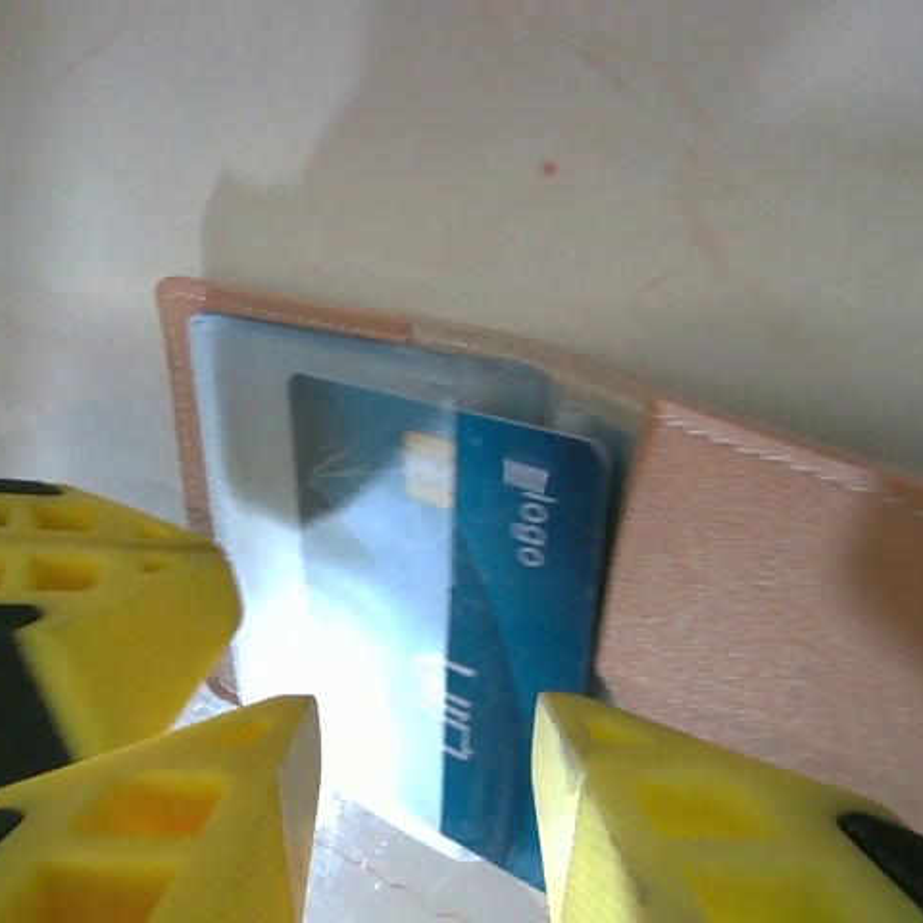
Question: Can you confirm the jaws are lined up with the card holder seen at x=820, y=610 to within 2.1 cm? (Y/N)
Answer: N

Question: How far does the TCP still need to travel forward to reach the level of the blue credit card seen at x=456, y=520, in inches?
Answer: 1.1 in

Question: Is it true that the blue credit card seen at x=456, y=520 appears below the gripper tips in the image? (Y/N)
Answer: N

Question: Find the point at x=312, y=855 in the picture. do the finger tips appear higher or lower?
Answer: higher

